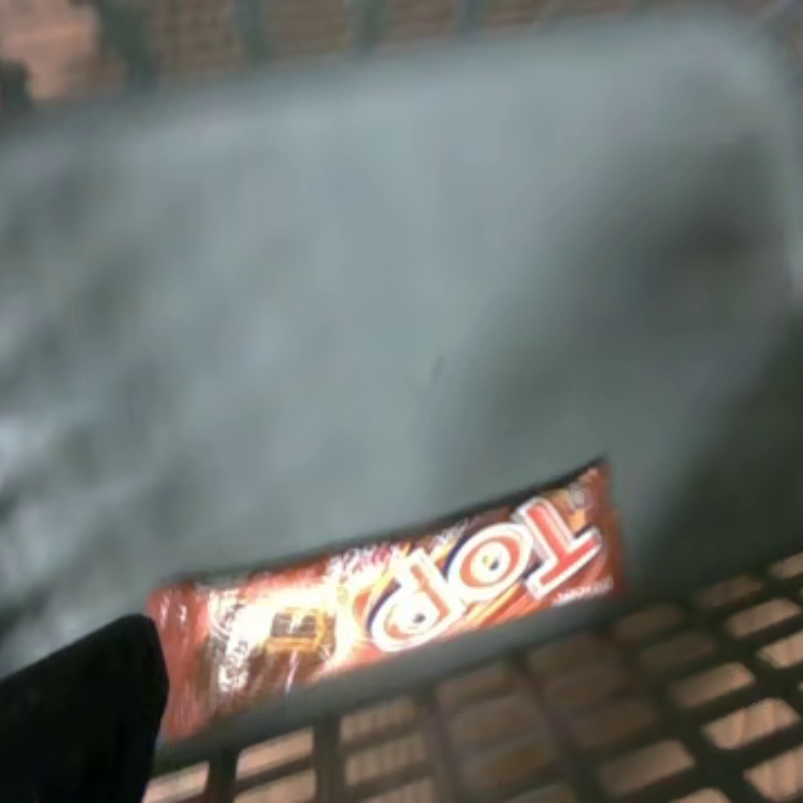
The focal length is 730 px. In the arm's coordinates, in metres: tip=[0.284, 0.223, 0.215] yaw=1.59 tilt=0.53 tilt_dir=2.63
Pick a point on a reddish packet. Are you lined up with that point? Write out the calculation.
Reddish packet: at (271, 627)
Spot straight below the gripper: (358, 485)
Error right in the image ≈ -0.032 m
Error up in the image ≈ -0.049 m
Image right, in the arm's axes = (cos(yaw), sin(yaw)) = (cos(1.59), sin(1.59)) = (-0.019, 1.000)
Image up, in the arm's axes = (-sin(yaw), cos(yaw)) = (-1.000, -0.019)
Move = error right * image right + error up * image up = -0.032 * (-0.019, 1.000) + (-0.049) * (-1.000, -0.019) = (0.050, -0.031) m
Goal = tip + move = (0.284, 0.223) + (0.050, -0.031) = (0.334, 0.192) m
Distance to move = sqrt(0.050^2 + (-0.031)^2) = 0.059 m
Lined up (within 0.02 m)? 0.059 >= 0.02, so no
